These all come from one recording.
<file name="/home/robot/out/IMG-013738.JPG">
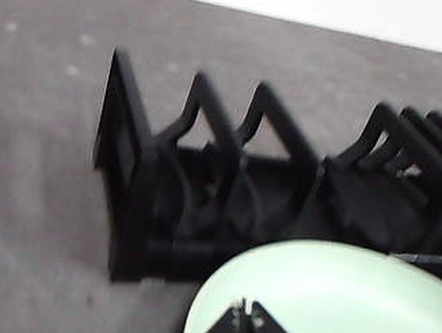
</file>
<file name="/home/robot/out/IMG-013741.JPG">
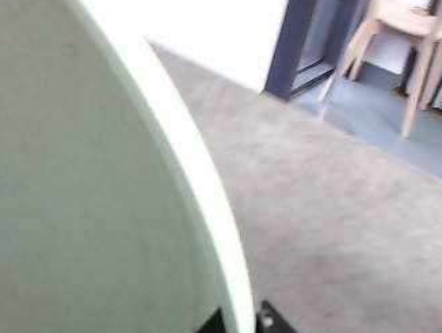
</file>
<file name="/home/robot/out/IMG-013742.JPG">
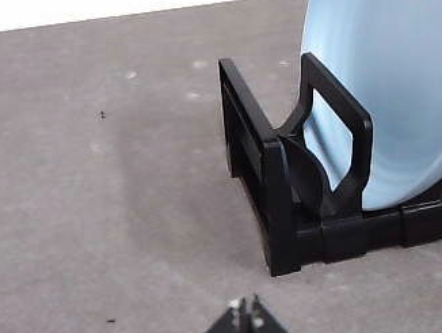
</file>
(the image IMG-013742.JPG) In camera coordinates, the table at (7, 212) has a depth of 39cm.
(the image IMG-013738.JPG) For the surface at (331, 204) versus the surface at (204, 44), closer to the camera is the surface at (331, 204).
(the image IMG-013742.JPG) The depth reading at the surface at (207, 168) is 41cm.
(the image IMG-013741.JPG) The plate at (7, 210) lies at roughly 16cm from the camera.
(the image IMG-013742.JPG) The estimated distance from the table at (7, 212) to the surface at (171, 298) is 14cm.
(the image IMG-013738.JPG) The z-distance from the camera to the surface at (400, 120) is 42cm.
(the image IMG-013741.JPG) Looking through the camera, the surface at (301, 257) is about 60cm away.
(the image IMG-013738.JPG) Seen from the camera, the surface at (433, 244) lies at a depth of 39cm.
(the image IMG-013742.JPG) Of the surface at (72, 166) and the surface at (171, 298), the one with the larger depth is the surface at (72, 166).
